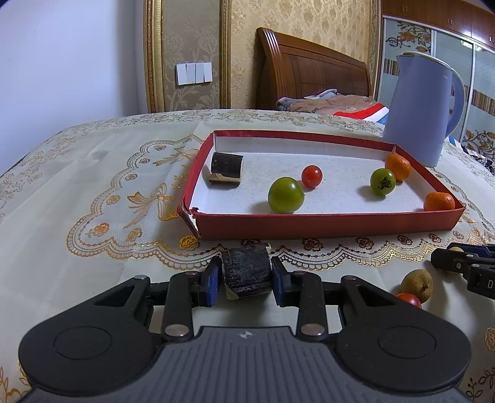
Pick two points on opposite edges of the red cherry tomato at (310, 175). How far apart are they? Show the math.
True size ≈ 2.5 cm
Endpoints: (304, 168), (318, 184)
Size in pixels = √((318 - 304)² + (184 - 168)²) = 21 px
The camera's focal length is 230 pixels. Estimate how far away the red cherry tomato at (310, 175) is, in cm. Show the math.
Depth = focal length × true size / size in pixels = 230 × 2.5 / 21 = 27.4 cm
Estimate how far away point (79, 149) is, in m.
0.384
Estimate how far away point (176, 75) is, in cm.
79.4
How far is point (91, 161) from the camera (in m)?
0.329
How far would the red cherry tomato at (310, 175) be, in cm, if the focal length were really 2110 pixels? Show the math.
Depth = focal length × true size / size in pixels = 2110 × 2.5 / 21 = 251.2 cm
